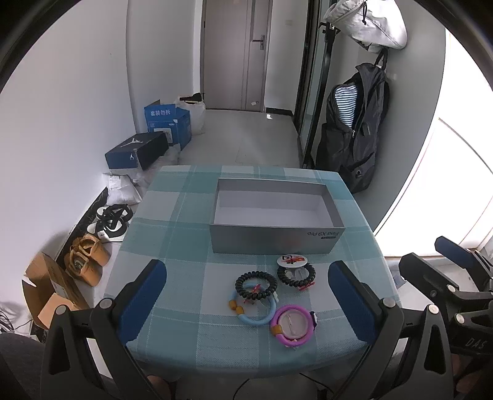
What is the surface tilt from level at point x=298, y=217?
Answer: 1 degree
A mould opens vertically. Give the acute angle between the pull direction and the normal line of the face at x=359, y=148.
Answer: 83 degrees
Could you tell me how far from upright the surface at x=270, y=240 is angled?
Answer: 0 degrees
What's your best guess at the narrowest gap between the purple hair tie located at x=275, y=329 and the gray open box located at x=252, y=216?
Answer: 79mm
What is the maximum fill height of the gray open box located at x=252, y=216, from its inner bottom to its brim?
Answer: 60mm
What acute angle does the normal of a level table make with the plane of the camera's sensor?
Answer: 43 degrees
